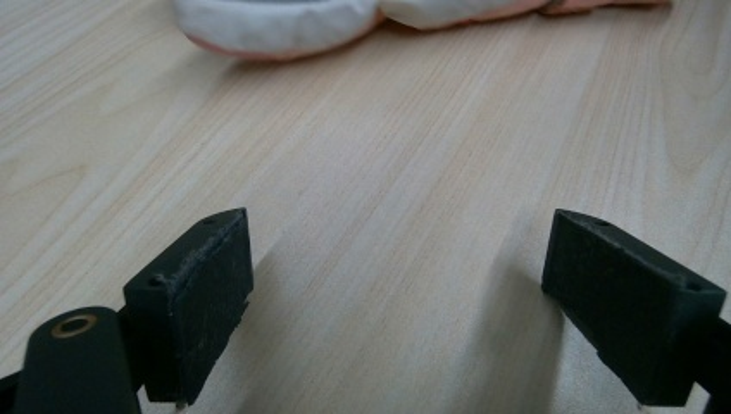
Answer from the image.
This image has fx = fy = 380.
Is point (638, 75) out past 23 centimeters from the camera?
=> no
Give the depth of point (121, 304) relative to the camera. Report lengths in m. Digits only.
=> 0.100
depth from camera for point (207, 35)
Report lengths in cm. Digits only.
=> 13.0
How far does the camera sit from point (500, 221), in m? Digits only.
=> 0.113
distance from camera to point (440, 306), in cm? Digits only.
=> 10.1
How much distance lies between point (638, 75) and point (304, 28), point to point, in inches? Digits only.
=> 5.0
